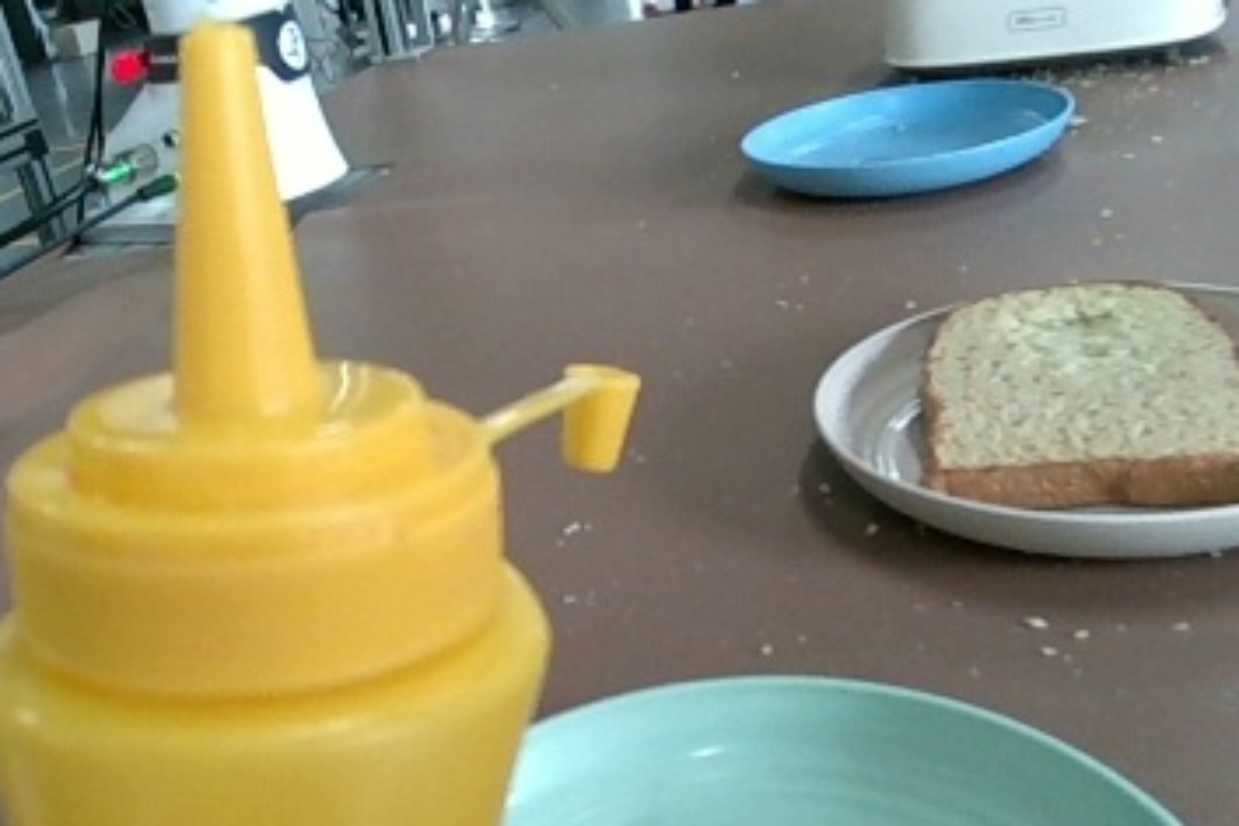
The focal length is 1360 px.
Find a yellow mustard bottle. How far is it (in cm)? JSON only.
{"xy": [257, 680], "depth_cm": 8.7}
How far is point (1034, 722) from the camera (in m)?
0.366
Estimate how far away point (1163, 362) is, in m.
0.485
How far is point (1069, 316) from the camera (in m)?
0.533
